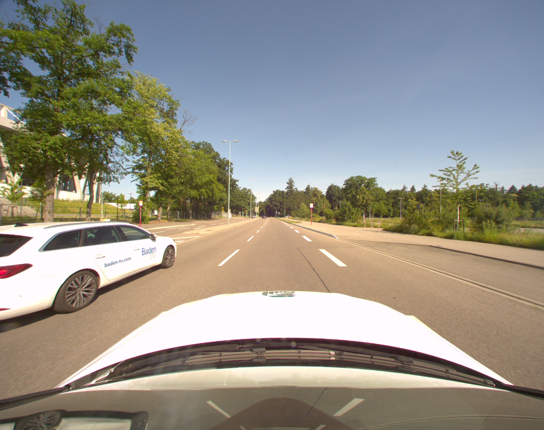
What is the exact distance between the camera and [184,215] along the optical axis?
5838 centimetres

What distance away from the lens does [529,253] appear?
8.04 meters

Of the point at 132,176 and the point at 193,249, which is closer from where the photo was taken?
the point at 193,249

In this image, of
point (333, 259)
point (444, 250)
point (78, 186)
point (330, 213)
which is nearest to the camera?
point (333, 259)

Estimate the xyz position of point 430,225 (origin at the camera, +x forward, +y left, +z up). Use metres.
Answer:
(16.33, -12.46, -0.89)

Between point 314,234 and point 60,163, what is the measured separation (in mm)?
21976

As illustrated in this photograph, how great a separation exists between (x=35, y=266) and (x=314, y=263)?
585cm

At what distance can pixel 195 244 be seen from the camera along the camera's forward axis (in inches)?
436

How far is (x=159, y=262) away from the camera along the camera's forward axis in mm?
5536

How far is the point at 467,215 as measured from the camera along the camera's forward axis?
1604cm

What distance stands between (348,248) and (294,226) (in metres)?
18.5

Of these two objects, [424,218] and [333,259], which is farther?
[424,218]

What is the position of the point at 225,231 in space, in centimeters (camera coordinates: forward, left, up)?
(1992, 494, -170)

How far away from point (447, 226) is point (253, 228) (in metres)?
17.8

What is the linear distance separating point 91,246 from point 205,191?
150 feet

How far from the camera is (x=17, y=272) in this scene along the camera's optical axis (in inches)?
101

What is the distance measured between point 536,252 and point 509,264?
4.37 metres

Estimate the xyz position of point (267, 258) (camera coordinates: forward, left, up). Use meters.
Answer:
(7.13, 0.28, -1.56)

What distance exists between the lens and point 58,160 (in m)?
17.3

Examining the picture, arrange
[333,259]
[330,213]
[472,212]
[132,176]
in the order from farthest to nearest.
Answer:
[330,213], [132,176], [472,212], [333,259]

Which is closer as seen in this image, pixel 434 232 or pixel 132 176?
pixel 434 232

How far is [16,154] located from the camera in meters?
16.3

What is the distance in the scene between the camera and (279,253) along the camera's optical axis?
821cm
